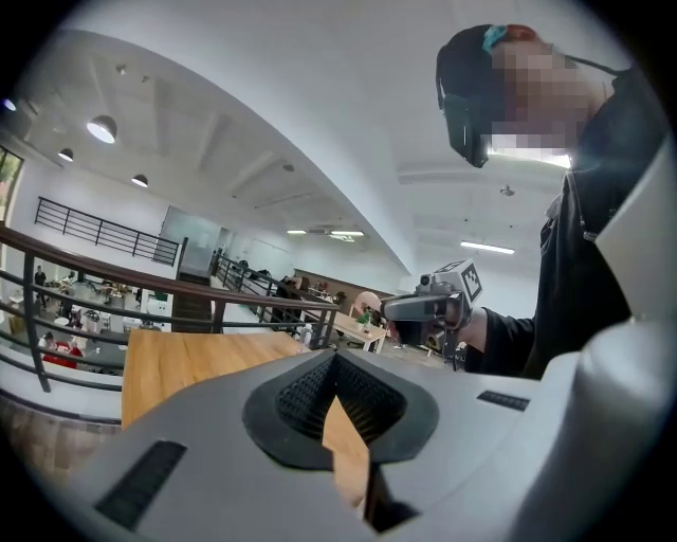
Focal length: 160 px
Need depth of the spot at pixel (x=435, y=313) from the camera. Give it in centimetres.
18.5 centimetres.
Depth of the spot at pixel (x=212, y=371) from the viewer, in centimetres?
41.5 centimetres.
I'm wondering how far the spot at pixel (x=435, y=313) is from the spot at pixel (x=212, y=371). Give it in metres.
0.659 metres.
